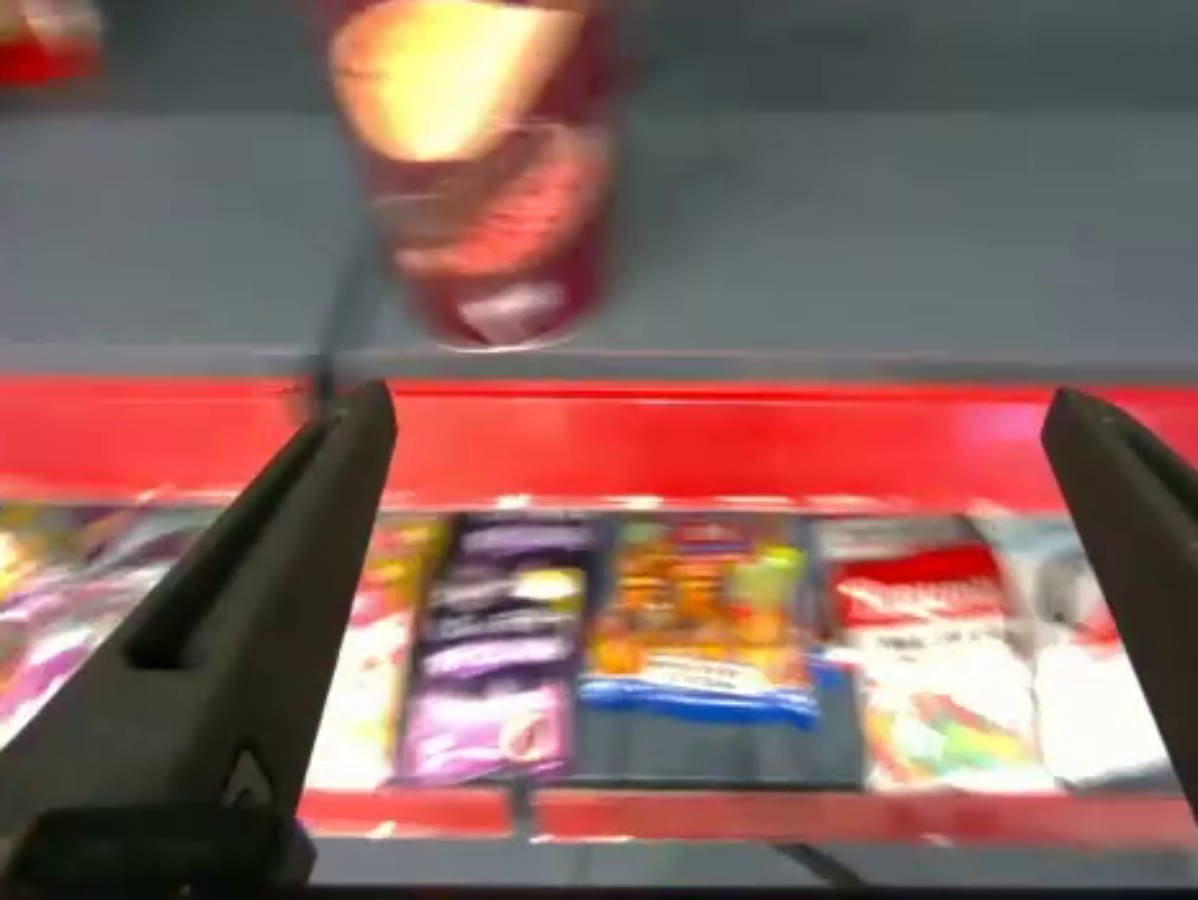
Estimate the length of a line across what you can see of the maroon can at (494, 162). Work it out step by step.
Physical size ≈ 6.4 cm
Endpoints: (366, 162), (613, 162)
Size in pixels = 613 - 366 = 247 px
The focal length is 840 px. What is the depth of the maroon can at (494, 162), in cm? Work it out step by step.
Distance from the camera = focal length · physical size / size in pixels = 840 · 6.4 / 247 = 21.8 cm
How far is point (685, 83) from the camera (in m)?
0.347
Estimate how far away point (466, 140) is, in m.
0.198
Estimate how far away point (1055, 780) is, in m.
0.571
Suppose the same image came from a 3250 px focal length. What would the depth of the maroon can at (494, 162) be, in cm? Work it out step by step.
Distance from the camera = focal length · physical size / size in pixels = 3250 · 6.4 / 247 = 84.2 cm
